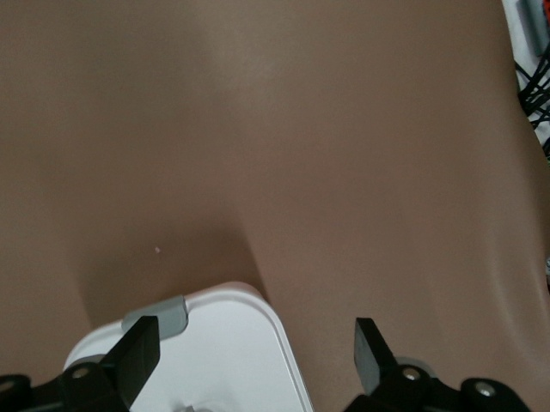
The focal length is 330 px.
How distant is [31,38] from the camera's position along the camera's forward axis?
0.465 meters

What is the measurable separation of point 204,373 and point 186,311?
0.221ft

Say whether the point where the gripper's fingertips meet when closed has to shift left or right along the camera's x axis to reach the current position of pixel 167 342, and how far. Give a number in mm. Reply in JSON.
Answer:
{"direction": "left", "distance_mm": 101}

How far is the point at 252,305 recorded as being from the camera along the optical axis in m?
0.338

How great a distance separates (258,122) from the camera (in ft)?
1.589

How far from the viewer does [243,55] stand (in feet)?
1.573

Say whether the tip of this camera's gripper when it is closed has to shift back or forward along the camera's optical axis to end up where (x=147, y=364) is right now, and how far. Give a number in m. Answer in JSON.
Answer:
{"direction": "back", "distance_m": 0.025}

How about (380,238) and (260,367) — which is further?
(380,238)

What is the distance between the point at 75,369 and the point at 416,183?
0.487 meters

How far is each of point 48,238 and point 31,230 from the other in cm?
2.6

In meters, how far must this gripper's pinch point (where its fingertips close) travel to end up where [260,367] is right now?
0.203

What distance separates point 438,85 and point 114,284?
1.846 ft

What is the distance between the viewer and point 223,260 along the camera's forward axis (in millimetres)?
490

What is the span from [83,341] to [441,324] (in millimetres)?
485

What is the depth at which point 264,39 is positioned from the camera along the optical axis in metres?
0.480

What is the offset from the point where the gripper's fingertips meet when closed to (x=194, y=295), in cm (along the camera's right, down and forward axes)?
(-7.7, 2.8, 18.6)

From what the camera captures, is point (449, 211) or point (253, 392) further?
point (449, 211)

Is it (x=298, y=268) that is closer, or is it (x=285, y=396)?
(x=285, y=396)

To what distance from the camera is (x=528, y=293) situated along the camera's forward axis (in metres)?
0.513

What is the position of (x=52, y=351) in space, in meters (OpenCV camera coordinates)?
(-0.330, 0.209, 0.485)

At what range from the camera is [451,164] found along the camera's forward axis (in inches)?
19.68

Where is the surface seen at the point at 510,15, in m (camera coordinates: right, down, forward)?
(0.357, -0.297, 0.507)

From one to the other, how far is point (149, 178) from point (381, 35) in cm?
40.0

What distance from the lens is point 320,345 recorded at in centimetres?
50.3

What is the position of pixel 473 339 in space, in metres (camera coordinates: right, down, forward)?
(0.304, 0.202, 0.513)
